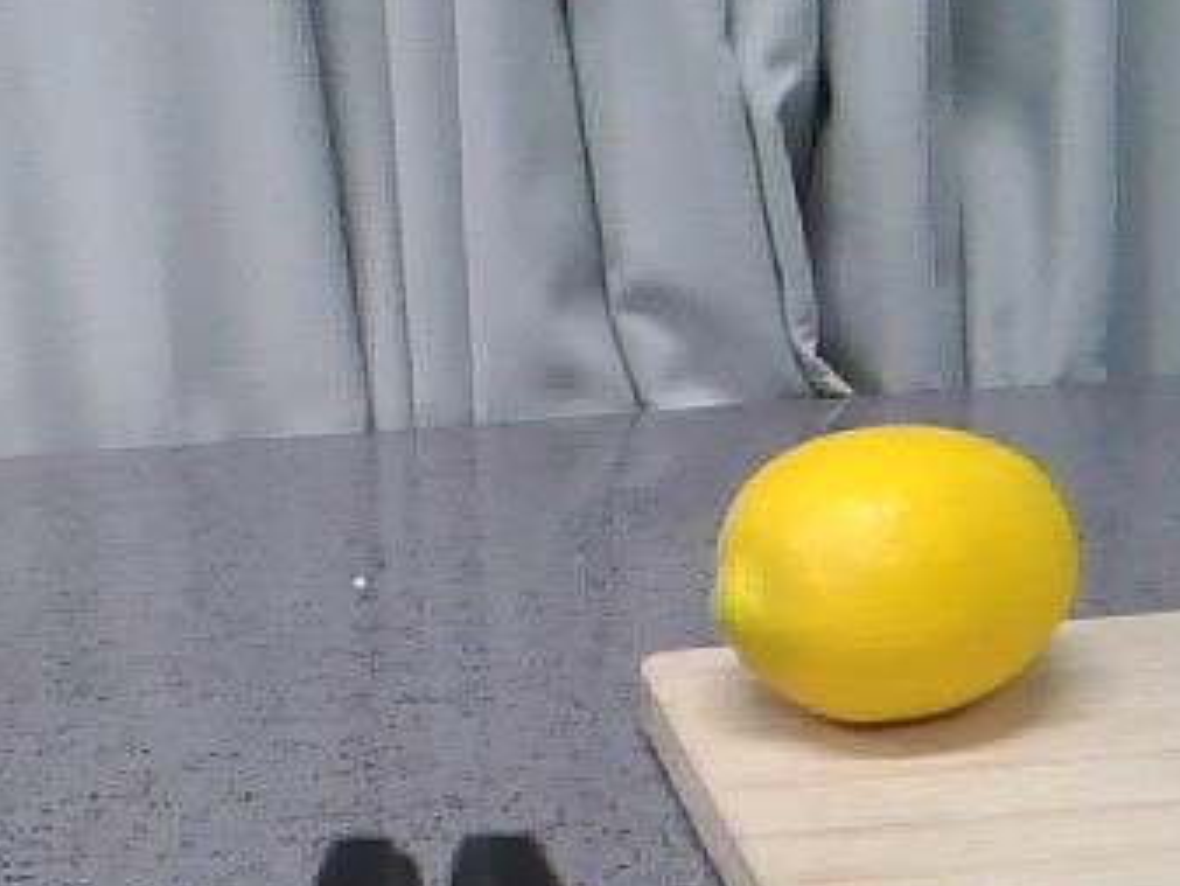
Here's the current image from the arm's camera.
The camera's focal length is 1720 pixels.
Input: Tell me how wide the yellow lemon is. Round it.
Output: 8 centimetres
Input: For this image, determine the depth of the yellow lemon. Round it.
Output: 35 centimetres
